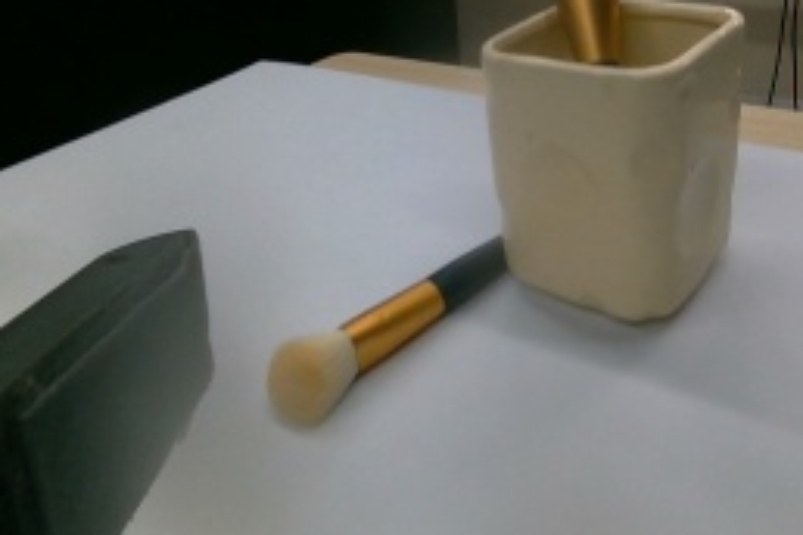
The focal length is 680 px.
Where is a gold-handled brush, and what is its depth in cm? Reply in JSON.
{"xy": [319, 362], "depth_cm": 24.2}
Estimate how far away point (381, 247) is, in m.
0.345
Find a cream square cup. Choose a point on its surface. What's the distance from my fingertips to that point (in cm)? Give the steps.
Where the fingertips would meet: at (525, 246), depth ≈ 11.2 cm
Cream square cup: at (611, 135), depth ≈ 22.6 cm
Ahead = object depth - fingertip depth = 22.6 - 11.2 = 11.4 cm
Right of the fingertips ≈ 3.8 cm
Down from the fingertips ≈ -3.0 cm
Distance = √(ahead² + right² + down²) = √(11.4² + 3.8² + (-3.0)²) = 12.4 cm
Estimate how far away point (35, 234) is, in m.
0.405
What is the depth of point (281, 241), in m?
0.363
